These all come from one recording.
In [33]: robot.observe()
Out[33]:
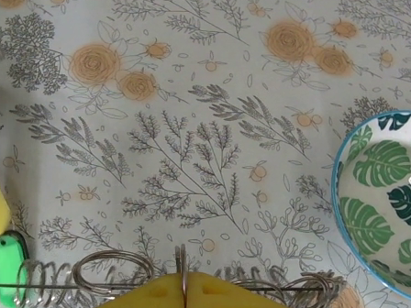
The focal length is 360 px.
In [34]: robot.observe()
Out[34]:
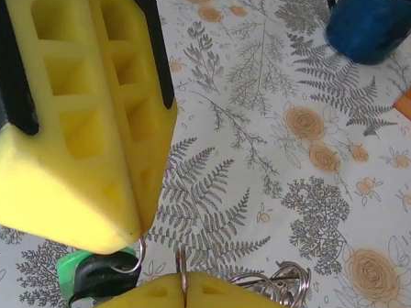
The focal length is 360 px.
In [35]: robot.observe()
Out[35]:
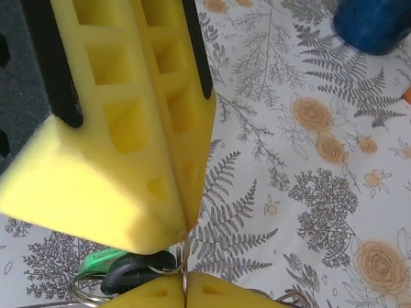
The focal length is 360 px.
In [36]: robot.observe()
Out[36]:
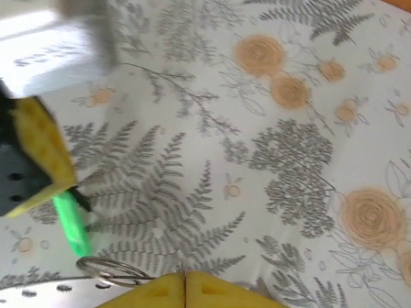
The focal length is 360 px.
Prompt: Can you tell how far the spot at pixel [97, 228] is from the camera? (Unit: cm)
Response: About 23.4 cm.

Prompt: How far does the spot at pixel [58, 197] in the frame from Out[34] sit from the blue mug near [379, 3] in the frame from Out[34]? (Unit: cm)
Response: My estimate is 39.3 cm.

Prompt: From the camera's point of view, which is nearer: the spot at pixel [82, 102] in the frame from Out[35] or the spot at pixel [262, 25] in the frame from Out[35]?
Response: The spot at pixel [82, 102] in the frame from Out[35] is nearer.

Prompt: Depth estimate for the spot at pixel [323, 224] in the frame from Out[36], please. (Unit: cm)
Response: Around 23.8 cm.

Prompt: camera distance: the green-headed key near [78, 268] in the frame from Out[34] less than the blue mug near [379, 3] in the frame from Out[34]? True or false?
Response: true

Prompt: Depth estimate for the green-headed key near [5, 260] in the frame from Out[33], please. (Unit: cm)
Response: I'd estimate 22.1 cm.

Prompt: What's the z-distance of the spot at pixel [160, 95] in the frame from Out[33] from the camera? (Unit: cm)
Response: It's roughly 29.2 cm from the lens.

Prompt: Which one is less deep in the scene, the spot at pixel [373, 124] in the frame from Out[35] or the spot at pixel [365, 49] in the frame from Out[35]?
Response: The spot at pixel [373, 124] in the frame from Out[35] sits closer.

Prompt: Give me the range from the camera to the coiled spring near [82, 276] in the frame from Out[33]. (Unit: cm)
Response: About 23.8 cm from the camera.

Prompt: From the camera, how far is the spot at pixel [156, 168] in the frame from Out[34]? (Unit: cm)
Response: Roughly 9.0 cm.

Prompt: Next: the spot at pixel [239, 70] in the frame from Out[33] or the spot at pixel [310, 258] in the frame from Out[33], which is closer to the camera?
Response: The spot at pixel [310, 258] in the frame from Out[33] is in front.

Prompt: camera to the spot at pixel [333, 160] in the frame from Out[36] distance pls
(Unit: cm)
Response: It's about 25.6 cm away.

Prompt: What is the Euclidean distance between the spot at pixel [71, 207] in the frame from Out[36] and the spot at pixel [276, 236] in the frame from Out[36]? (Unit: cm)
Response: approx 13.0 cm

